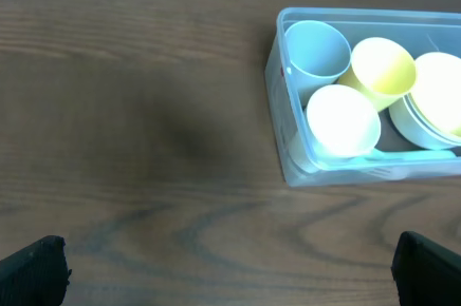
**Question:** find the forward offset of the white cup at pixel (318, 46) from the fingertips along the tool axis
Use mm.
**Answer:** approximately 325 millimeters

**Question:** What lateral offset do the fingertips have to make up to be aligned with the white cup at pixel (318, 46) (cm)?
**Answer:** right: 10.8 centimeters

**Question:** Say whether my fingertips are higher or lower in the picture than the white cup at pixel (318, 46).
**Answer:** lower

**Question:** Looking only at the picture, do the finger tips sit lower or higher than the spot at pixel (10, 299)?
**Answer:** higher

